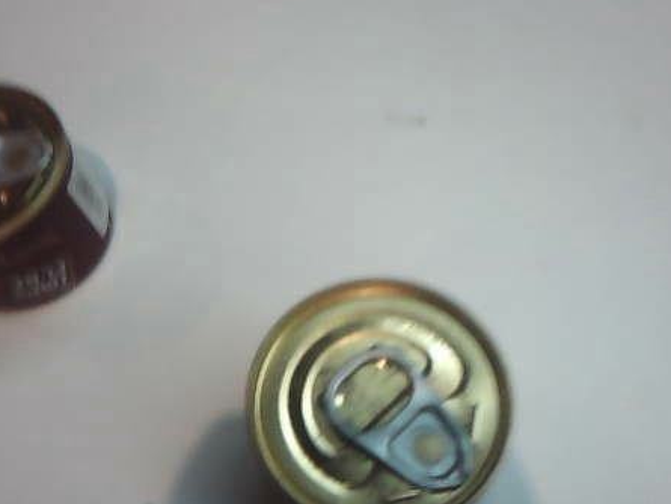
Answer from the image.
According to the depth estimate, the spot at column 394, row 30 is 246 mm from the camera.
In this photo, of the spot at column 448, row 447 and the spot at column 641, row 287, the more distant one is the spot at column 641, row 287.
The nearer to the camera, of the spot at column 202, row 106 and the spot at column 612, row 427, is the spot at column 612, row 427.
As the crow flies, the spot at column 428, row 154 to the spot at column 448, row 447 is 108 mm.
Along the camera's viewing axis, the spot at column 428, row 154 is 217 mm out.
